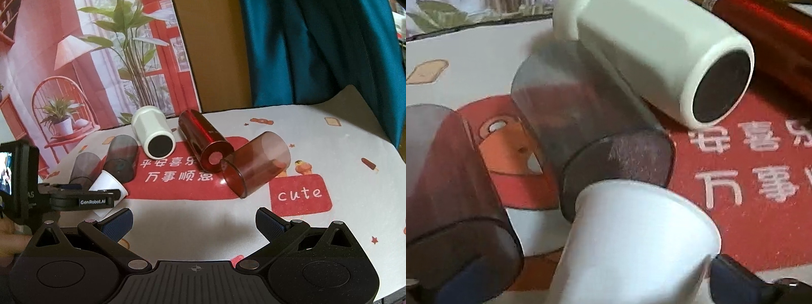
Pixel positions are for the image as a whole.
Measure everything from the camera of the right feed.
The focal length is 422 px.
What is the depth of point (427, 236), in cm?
15.7
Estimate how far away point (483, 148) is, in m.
0.288
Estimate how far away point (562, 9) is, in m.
0.299
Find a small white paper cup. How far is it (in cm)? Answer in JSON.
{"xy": [631, 275], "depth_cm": 14.2}
